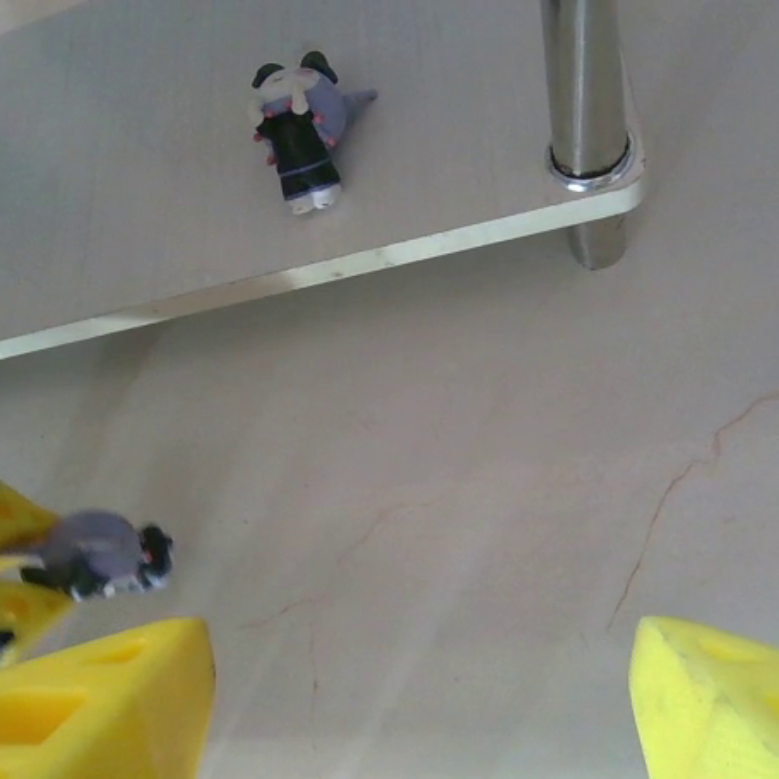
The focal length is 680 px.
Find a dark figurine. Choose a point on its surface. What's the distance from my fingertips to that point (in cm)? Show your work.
Where the fingertips would meet: at (422, 651), depth ≈ 9.4 cm
Dark figurine: at (300, 112), depth ≈ 24.5 cm
Ahead = object depth − fingertip depth = 24.5 − 9.4 = 15.1 cm
Right of the fingertips ≈ -4.2 cm
Down from the fingertips ≈ -14.3 cm
Distance = √(ahead² + right² + down²) = √(15.1² + (-4.2)² + (-14.3)²) = 21.2 cm
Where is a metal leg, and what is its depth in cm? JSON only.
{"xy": [589, 146], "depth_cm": 22.5}
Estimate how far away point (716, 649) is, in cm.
8.0
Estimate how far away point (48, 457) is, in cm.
36.3
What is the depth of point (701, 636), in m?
0.084
